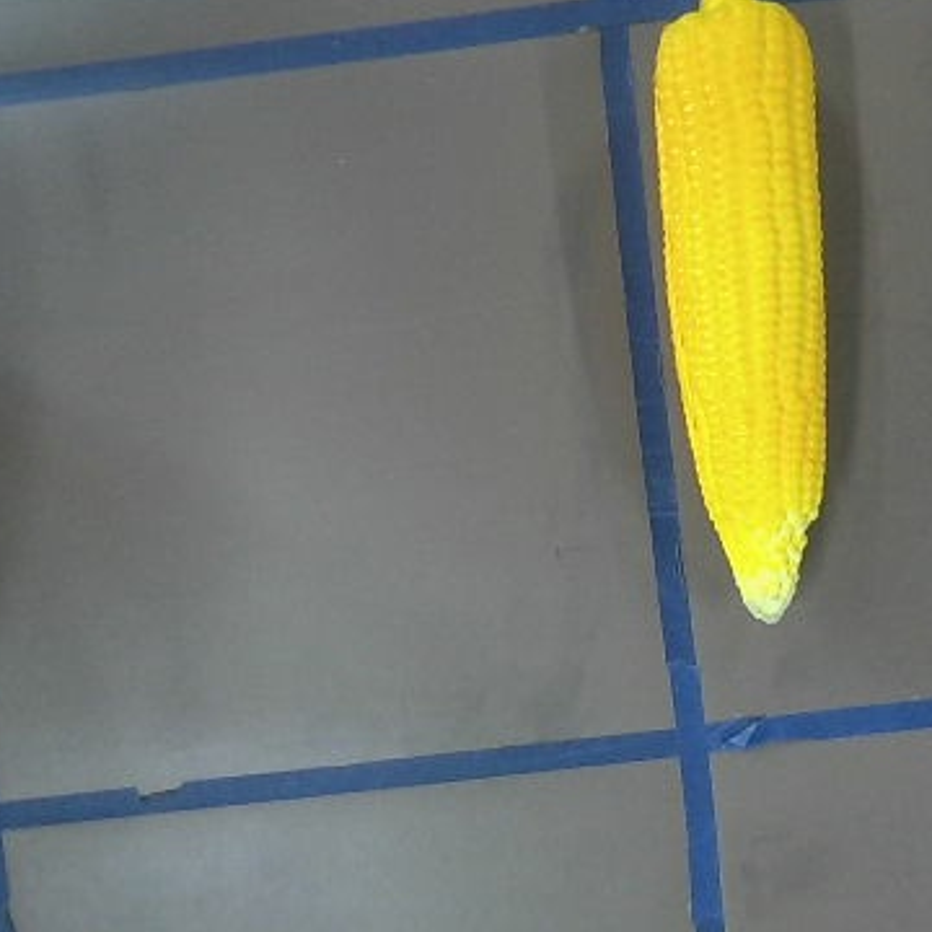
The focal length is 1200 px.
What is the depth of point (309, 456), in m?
0.400
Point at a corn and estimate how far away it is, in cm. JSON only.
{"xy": [733, 60], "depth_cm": 33.9}
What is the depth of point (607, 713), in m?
0.408
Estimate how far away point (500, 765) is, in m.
0.410
